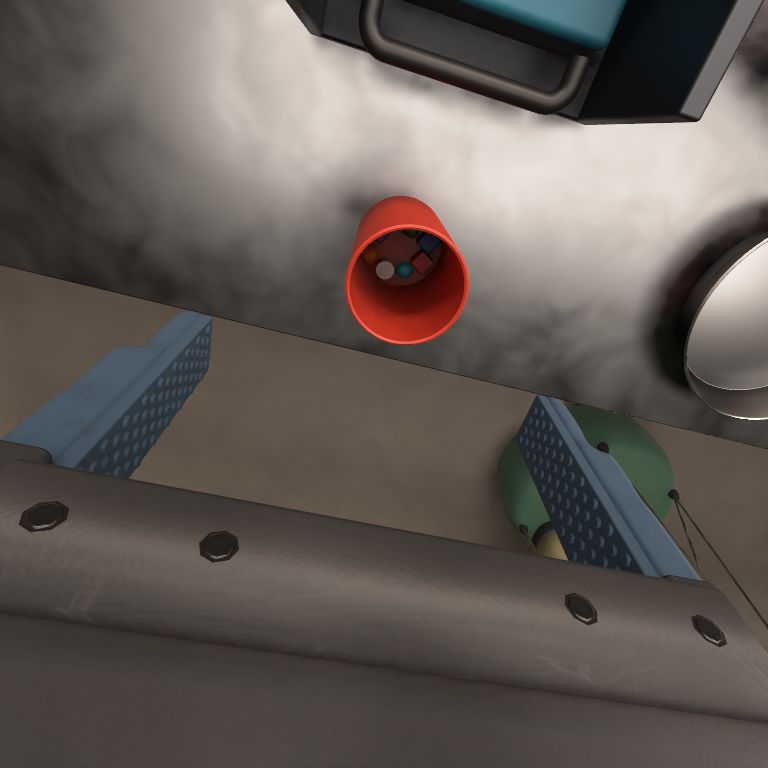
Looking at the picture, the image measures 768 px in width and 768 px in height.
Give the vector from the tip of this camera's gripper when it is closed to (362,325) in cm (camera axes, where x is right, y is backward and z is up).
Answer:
(-1.0, -10.8, 3.4)

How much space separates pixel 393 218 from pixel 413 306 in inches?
3.00

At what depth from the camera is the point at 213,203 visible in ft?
1.115

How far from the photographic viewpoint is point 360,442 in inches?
59.81

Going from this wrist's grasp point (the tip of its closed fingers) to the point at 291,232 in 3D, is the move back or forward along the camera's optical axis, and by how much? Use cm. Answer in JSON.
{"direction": "forward", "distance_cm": 19.8}

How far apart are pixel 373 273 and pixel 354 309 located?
0.112 m

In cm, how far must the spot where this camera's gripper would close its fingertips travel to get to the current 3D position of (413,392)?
127.2

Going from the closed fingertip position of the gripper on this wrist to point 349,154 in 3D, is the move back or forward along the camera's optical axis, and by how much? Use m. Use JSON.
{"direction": "forward", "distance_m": 0.171}

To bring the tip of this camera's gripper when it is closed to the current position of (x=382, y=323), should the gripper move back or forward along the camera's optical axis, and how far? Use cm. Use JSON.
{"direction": "forward", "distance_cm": 13.1}

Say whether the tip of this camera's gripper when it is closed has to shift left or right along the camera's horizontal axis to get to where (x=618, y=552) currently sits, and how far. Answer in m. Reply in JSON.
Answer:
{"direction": "right", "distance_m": 0.056}

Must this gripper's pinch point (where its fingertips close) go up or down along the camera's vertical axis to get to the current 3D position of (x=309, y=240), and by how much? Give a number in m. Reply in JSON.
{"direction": "up", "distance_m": 0.114}

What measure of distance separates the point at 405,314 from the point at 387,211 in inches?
2.66

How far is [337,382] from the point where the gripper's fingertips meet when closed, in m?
1.257

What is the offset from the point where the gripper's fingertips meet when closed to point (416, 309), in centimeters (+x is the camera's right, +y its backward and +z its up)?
(2.6, -15.7, 5.1)

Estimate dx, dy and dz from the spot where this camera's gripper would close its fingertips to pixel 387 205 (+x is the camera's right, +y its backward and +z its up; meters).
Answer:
(0.005, -0.150, 0.121)

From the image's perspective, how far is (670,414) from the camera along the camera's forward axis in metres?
0.438

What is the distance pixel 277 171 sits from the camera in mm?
329

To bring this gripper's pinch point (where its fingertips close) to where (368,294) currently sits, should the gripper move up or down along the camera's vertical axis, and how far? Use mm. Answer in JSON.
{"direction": "up", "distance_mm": 62}

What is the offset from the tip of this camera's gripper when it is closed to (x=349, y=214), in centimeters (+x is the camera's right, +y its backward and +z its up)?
(-2.4, -19.1, 13.1)

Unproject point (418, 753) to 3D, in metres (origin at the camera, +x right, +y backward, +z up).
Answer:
(0.003, -0.042, -0.035)
